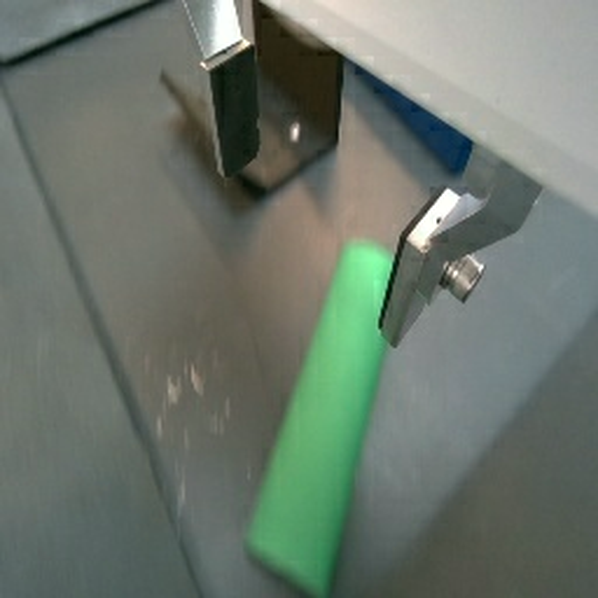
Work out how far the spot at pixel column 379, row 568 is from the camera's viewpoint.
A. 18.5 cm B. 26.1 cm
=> A.
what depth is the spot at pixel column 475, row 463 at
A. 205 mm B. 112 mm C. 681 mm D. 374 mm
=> A.
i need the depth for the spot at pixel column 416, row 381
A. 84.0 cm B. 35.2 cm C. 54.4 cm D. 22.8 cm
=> D.
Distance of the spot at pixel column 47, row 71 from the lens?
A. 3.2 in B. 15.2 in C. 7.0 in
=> B.
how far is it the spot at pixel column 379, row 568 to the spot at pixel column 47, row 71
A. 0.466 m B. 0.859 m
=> A.
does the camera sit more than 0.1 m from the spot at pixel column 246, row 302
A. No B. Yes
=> B.
